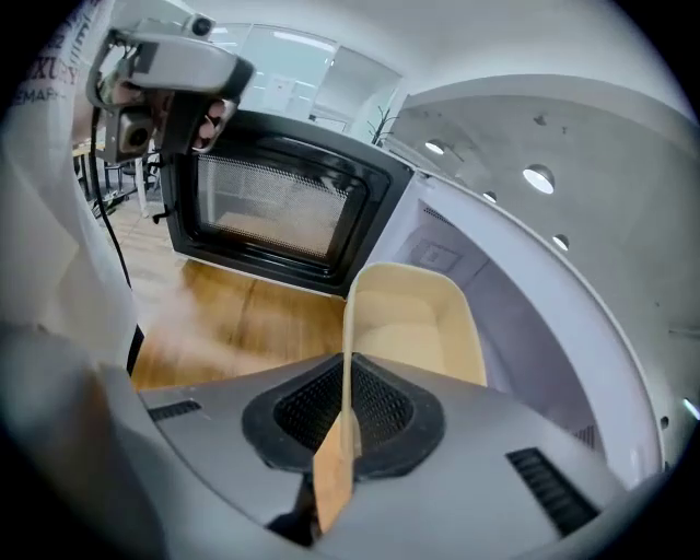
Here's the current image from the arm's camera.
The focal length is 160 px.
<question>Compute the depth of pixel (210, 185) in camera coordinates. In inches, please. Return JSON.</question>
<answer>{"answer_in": 6.6}</answer>
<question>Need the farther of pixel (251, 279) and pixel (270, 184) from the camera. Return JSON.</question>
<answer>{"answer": "pixel (251, 279)"}</answer>
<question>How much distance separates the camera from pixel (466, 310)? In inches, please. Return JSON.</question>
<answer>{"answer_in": 5.6}</answer>
